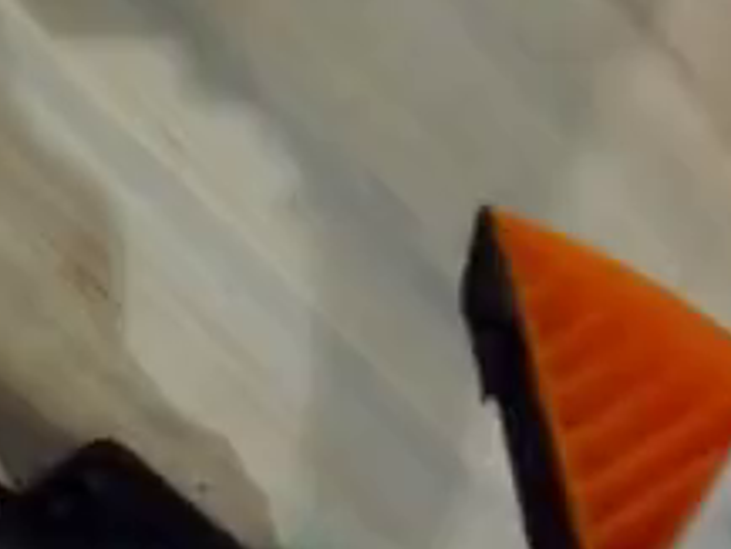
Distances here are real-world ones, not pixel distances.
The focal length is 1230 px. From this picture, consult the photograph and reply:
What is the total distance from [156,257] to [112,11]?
93 mm

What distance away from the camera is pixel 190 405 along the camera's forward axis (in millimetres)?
468

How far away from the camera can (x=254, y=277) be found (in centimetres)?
44.0

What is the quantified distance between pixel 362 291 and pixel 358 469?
8.2 cm

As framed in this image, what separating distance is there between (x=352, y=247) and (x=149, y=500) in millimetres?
130

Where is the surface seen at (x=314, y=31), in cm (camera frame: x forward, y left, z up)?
(39.3, 1.6, 7.8)

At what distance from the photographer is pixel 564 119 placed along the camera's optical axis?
41.5 cm

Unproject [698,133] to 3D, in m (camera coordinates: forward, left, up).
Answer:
(0.421, -0.107, 0.047)

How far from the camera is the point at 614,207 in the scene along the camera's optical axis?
43.4cm

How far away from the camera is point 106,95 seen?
399 millimetres

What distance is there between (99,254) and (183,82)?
0.074 metres

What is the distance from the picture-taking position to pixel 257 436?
47.8 cm

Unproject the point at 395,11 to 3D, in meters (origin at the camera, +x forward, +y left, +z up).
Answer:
(0.391, -0.009, 0.083)

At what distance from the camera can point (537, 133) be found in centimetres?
41.7

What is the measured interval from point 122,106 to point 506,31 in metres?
0.126

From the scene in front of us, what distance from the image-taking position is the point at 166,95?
1.313 feet

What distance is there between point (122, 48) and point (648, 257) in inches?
7.66

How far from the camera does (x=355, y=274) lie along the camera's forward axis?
442mm
